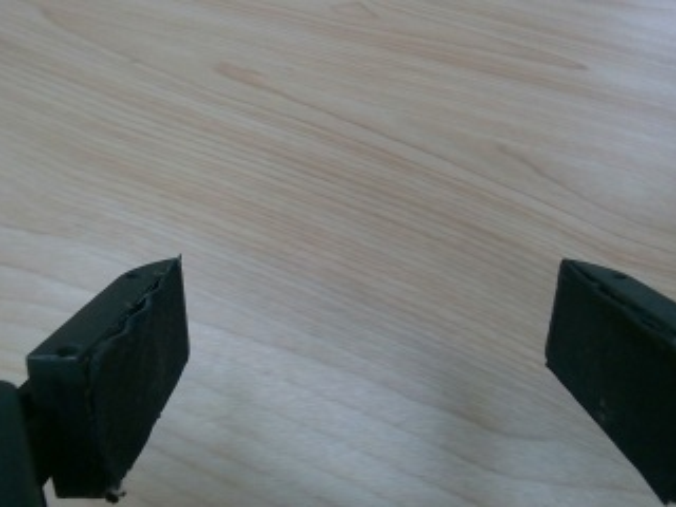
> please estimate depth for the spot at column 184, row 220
15.3 centimeters.
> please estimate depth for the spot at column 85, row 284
14.1 centimeters.
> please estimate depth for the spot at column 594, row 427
12.5 centimeters.
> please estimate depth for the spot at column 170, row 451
11.9 centimeters.
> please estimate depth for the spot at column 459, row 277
14.5 centimeters.
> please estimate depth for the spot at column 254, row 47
19.5 centimeters.
